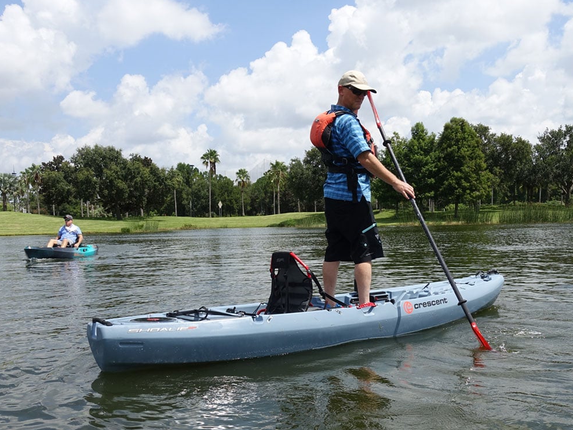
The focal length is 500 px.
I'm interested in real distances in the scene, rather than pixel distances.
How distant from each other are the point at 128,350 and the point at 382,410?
2553 millimetres

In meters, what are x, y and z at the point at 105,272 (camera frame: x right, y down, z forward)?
(-5.48, 1.75, 15.10)

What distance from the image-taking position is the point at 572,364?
16.8ft

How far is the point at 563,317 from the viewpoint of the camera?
23.7 ft

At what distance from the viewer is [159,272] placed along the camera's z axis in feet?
48.3

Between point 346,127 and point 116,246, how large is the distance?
25.4 m

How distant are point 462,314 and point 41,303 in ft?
25.2

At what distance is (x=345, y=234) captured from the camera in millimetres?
6055

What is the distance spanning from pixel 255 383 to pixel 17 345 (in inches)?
140

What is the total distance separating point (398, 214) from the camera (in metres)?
60.9

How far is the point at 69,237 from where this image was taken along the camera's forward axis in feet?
68.4

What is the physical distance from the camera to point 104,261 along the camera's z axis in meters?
19.1

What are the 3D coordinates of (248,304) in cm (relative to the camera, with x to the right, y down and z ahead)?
(-50, 117, 653)

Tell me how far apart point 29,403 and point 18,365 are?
4.30ft

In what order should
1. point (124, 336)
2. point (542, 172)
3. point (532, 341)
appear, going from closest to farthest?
point (124, 336)
point (532, 341)
point (542, 172)

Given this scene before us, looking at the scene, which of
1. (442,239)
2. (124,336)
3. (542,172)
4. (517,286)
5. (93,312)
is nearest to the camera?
(124,336)

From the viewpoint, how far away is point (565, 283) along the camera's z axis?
10383 millimetres

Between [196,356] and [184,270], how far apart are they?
1014cm

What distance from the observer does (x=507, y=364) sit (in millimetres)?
5218

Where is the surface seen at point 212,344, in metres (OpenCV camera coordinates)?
(-0.79, 1.37, 5.29)

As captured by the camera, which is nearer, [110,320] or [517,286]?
[110,320]

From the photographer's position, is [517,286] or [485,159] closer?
[517,286]

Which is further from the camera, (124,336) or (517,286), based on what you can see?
(517,286)
